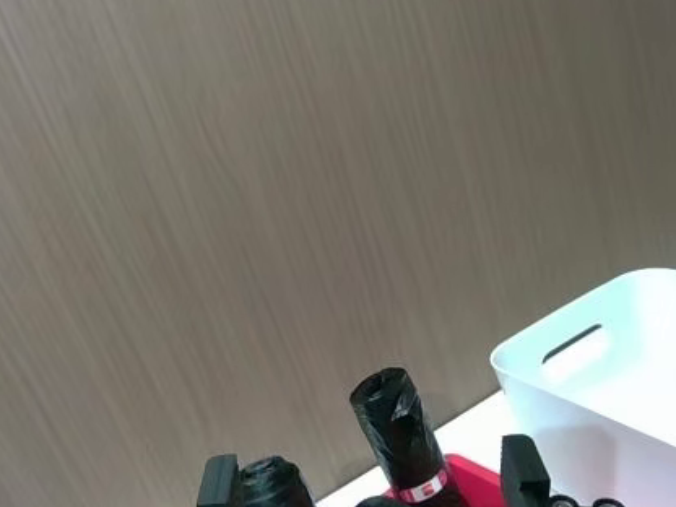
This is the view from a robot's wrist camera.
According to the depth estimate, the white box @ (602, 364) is 0.565 m from the camera.
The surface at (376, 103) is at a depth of 0.577 m.
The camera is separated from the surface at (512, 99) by 0.642 m.
